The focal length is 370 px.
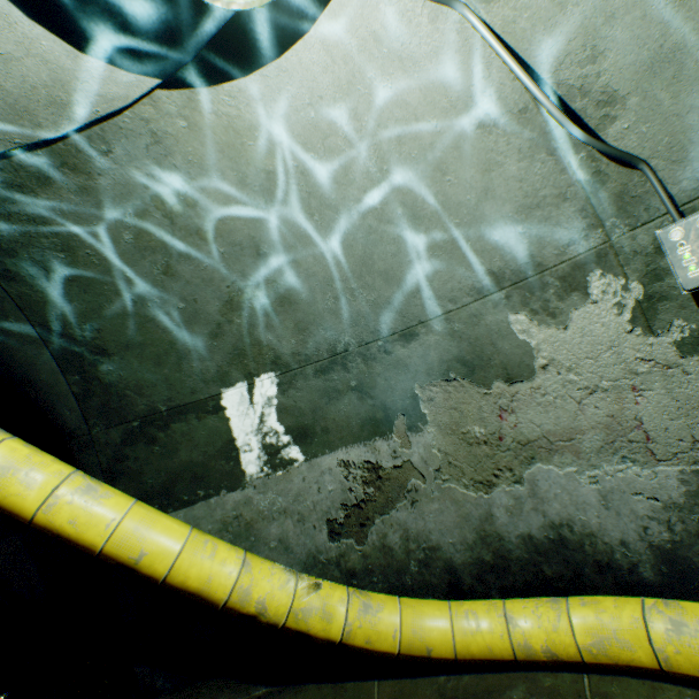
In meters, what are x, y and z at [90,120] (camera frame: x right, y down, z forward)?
(-1.49, -1.32, 2.14)

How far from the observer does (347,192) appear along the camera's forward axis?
2892 millimetres

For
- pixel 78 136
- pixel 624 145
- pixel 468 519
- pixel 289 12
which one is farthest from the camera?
pixel 468 519

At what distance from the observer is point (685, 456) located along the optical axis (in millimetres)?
2375

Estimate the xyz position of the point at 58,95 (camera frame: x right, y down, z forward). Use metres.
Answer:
(-1.53, -1.33, 1.96)

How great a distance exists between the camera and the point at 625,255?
2387mm

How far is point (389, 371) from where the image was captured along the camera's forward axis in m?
3.52

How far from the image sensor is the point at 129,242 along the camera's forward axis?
2.99 meters

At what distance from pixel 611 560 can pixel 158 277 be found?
14.1 feet

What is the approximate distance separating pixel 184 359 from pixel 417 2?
3.22m

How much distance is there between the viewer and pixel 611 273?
2.47m

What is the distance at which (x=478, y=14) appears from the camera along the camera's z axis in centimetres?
197

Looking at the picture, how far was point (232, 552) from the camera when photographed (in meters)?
2.90

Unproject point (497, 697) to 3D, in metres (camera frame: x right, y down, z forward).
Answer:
(1.11, 2.62, 2.73)

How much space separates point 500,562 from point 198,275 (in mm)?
3680

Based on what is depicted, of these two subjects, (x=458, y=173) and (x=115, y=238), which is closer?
(x=458, y=173)

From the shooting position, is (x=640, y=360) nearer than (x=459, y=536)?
Yes

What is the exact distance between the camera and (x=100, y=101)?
2.06 metres

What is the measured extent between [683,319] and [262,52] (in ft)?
9.73

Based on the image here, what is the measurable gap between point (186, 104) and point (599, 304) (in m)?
3.01

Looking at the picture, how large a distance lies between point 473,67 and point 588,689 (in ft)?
13.6

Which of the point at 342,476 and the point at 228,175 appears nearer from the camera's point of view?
the point at 228,175

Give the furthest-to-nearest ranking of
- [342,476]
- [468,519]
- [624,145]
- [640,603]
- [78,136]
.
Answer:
[342,476]
[468,519]
[640,603]
[78,136]
[624,145]
